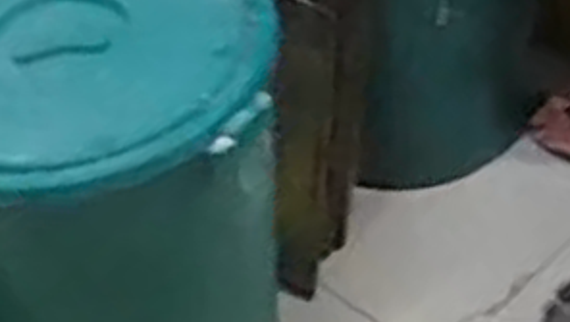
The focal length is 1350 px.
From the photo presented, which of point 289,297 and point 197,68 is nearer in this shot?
point 197,68

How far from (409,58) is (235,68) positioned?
1.579ft

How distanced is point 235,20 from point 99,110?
0.17 metres

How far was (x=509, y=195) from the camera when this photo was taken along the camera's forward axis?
1927 millimetres

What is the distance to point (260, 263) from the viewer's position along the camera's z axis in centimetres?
165.5

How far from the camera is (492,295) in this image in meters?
1.90

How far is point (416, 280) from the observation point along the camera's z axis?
1891 millimetres

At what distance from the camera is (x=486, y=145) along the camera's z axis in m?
1.91

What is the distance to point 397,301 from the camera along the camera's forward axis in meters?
1.88

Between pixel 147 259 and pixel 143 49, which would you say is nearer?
pixel 143 49

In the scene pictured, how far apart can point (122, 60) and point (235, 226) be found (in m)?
0.28

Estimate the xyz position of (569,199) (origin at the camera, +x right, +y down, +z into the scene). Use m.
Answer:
(0.409, 0.056, 1.930)

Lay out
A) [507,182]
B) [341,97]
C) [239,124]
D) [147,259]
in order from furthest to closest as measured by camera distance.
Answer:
[507,182]
[341,97]
[147,259]
[239,124]

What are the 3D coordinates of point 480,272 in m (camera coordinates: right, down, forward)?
(0.276, 0.158, 1.904)

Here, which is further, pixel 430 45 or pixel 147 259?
pixel 430 45

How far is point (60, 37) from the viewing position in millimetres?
1431

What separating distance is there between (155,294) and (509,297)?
52.4 centimetres

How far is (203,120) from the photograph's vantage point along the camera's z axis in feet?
4.42

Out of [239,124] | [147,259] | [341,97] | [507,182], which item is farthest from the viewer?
[507,182]

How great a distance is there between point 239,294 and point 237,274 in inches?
1.25

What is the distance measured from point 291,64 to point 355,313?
0.39 m

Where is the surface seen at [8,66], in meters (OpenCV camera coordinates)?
(-0.280, -0.096, 1.411)

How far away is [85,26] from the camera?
4.711ft
